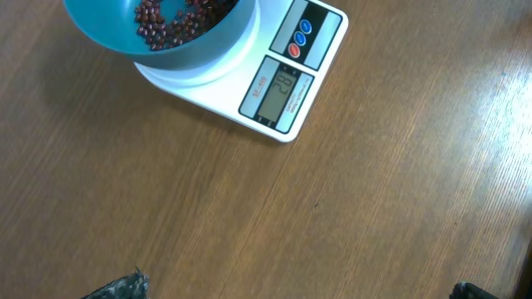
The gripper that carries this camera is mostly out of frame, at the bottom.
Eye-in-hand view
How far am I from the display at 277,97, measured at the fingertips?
26.4 cm
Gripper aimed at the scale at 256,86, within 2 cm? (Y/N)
N
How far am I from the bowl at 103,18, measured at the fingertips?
32.8 cm
